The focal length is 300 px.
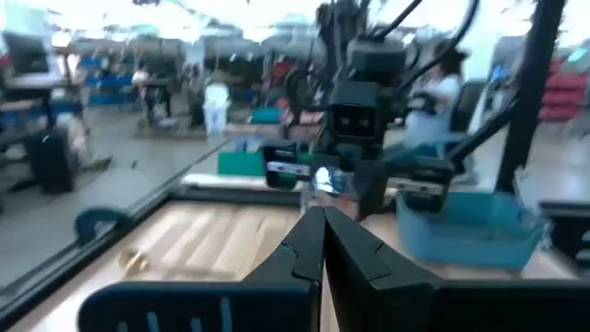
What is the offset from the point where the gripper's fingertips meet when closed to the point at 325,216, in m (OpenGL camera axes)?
(-0.001, 0.004, 0.015)

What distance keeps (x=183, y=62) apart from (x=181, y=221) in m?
5.160

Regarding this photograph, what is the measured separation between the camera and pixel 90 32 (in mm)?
4734

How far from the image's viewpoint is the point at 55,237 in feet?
7.130

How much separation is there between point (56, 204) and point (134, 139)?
2.638 metres

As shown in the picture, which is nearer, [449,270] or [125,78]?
[449,270]

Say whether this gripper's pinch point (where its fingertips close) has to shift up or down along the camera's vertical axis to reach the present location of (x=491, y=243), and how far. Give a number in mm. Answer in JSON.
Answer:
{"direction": "down", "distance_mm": 90}

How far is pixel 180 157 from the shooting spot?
4257 millimetres

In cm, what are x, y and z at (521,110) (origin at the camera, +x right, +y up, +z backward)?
(41.7, 10.8, -54.8)

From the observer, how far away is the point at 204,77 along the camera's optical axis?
16.735ft

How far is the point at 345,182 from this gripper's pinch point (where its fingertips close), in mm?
167

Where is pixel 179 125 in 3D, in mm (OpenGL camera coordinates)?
(-2115, 764, -5354)

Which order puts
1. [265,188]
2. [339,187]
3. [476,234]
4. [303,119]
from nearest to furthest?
[339,187]
[476,234]
[265,188]
[303,119]

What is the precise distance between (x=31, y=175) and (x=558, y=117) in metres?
7.237

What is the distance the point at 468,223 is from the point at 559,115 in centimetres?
576.6

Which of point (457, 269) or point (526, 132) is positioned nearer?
point (457, 269)

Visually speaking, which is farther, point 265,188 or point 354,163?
point 265,188

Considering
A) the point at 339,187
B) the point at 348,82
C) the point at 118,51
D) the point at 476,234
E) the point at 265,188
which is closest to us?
the point at 339,187

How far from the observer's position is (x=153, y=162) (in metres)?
3.996

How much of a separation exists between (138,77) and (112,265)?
18.114 ft

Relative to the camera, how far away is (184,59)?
199.07 inches

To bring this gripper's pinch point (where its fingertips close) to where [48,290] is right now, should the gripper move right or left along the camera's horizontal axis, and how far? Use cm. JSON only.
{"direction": "left", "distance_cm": 33.7}

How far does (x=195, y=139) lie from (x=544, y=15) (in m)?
5.189

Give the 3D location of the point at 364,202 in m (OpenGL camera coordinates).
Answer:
(0.063, -0.032, -0.278)

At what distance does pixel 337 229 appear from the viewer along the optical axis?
0.277 ft

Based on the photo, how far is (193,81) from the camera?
16.854 ft

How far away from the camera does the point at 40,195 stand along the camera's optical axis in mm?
2915
